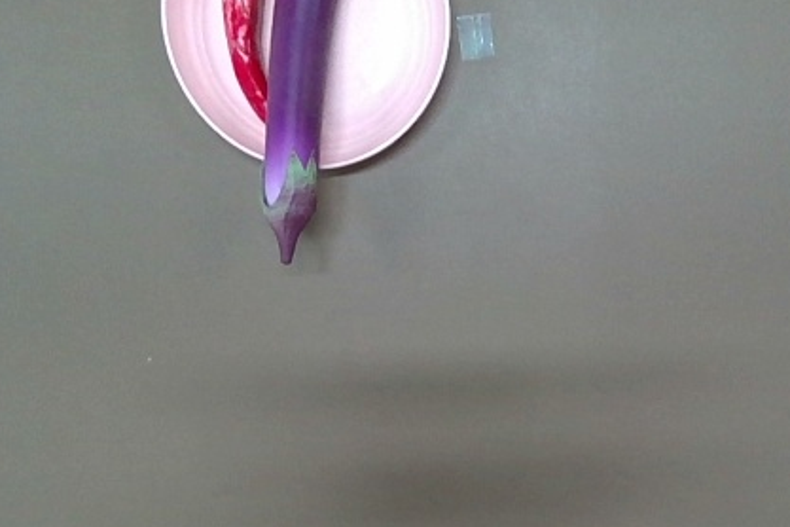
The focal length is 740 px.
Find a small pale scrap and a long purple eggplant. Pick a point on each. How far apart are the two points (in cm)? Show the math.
Small pale scrap: pixel (476, 38), depth ≈ 52.5 cm
Long purple eggplant: pixel (305, 50), depth ≈ 48.4 cm
Offset in the image plane ≈ 11.5 cm
Depth offset = 52.5 - 48.4 = 4.1 cm
Distance = √(offset in the image plane² + depth offset²) = √(11.5² + 4.1²) = 12.2 cm
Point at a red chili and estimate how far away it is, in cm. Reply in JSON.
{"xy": [243, 10], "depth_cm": 49.9}
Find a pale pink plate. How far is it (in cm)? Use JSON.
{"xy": [393, 29], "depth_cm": 52.0}
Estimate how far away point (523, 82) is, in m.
0.532
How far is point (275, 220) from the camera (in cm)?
49.1
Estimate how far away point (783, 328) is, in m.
0.569
